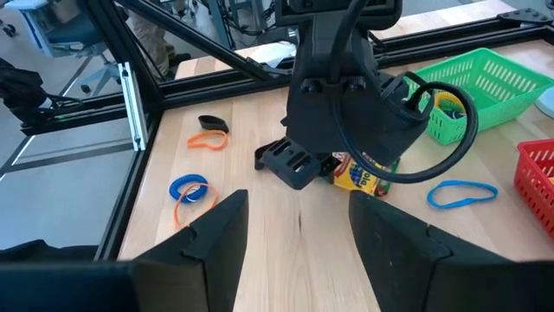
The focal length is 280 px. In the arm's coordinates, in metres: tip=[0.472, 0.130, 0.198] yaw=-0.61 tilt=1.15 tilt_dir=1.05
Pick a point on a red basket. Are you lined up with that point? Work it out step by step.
Red basket: pixel (533, 185)
Going straight down, the gripper lands: below the image
Offset right in the image: about 0.220 m
Offset up in the image: about 0.115 m
Image right, in the arm's axes = (cos(yaw), sin(yaw)) = (cos(-0.61), sin(-0.61)) = (0.820, -0.573)
Image up, in the arm's axes = (-sin(yaw), cos(yaw)) = (0.573, 0.820)
Move = offset right * image right + offset up * image up = 0.220 * (0.820, -0.573) + 0.115 * (0.573, 0.820) = (0.246, -0.032) m
New position = tip + move = (0.472, 0.130) + (0.246, -0.032) = (0.718, 0.098) m
Distance to move = sqrt(0.246^2 + (-0.032)^2) = 0.248 m
Lined up (within 0.02 m)? 0.248 >= 0.02, so no
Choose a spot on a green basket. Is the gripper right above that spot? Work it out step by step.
Green basket: pixel (503, 86)
Going straight down, the gripper lands: below the image
Offset right in the image: about 0.287 m
Offset up in the image: about 0.291 m
Image right, in the arm's axes = (cos(yaw), sin(yaw)) = (cos(-0.61), sin(-0.61)) = (0.820, -0.573)
Image up, in the arm's axes = (-sin(yaw), cos(yaw)) = (0.573, 0.820)
Move = offset right * image right + offset up * image up = 0.287 * (0.820, -0.573) + 0.291 * (0.573, 0.820) = (0.402, 0.074) m
New position = tip + move = (0.472, 0.130) + (0.402, 0.074) = (0.874, 0.204) m
Distance to move = sqrt(0.402^2 + 0.074^2) = 0.409 m
Lined up (within 0.02 m)? 0.409 >= 0.02, so no
